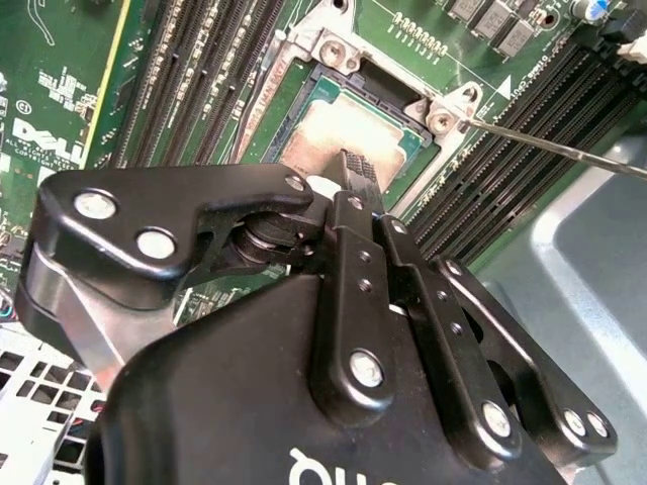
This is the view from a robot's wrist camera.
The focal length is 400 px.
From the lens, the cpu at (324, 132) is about 147 mm away.
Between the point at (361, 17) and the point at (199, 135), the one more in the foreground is the point at (361, 17).
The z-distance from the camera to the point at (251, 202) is 101 mm.
